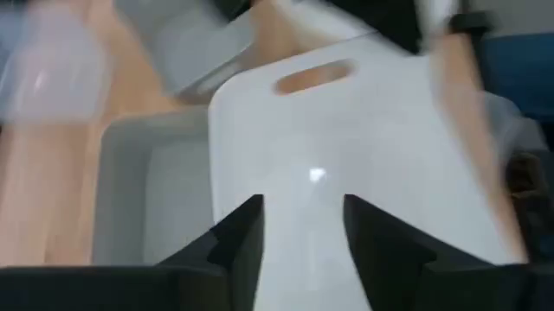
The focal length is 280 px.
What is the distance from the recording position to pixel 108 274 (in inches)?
1.34

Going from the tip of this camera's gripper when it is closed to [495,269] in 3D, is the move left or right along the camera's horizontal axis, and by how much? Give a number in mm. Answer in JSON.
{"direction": "right", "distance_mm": 21}

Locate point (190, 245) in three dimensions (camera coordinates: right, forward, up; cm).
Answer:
(-2.1, 6.5, -2.0)

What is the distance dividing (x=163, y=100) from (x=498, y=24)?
55.9 centimetres

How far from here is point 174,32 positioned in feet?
1.47

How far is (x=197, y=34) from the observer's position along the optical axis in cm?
44.0

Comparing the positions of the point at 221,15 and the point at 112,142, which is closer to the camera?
the point at 112,142

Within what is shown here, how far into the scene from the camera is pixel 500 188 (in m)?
0.33

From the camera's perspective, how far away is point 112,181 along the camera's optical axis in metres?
0.31

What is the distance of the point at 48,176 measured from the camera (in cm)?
41.6

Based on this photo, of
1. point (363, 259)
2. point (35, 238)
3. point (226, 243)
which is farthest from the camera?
point (35, 238)

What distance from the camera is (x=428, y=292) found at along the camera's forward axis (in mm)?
56

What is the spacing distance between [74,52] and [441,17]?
1.846ft

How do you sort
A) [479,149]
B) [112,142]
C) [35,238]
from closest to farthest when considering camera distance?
[112,142], [479,149], [35,238]

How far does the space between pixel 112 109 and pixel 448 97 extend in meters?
0.49

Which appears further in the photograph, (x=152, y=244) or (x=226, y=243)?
(x=152, y=244)

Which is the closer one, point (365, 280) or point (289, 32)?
point (365, 280)

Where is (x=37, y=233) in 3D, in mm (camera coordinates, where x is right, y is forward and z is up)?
(-345, 396, -108)

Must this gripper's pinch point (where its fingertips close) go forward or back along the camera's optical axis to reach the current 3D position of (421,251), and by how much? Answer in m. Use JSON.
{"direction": "back", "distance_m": 0.048}

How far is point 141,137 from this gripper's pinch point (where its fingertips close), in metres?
0.29

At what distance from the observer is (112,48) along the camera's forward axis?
0.46 m

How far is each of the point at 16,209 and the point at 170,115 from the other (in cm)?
32.0

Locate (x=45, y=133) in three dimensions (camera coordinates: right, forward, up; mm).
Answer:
(-368, 436, 40)

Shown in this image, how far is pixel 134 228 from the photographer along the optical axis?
0.34 metres

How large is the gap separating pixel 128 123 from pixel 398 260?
0.31 m

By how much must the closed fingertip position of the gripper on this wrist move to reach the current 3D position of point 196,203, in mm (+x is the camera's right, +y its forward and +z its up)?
(-118, 259, -40)

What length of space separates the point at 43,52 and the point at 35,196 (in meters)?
0.24
